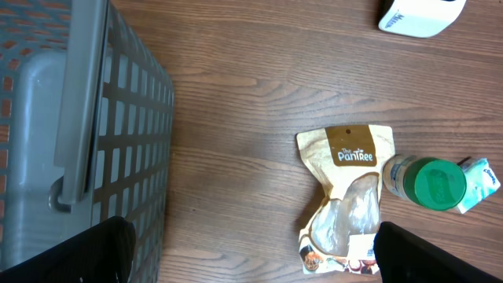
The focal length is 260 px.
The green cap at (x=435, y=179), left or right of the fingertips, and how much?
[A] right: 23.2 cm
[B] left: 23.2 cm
[A]

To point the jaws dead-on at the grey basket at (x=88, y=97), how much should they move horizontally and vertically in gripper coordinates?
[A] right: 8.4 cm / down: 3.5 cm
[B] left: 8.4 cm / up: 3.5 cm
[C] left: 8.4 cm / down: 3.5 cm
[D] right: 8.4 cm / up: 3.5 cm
[B]

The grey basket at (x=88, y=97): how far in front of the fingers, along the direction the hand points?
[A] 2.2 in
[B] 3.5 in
[A]

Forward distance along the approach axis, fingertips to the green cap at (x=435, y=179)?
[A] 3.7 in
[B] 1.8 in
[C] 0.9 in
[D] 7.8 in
[D]

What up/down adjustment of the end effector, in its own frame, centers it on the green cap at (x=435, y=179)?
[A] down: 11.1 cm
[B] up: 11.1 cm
[A]

